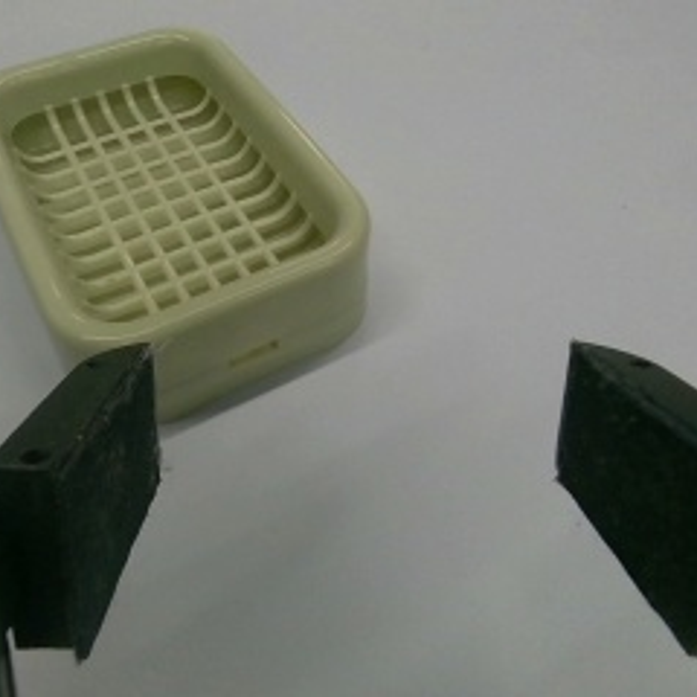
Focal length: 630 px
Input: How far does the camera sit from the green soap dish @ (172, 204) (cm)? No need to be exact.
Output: 18 cm
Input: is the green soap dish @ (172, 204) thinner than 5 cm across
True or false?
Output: false
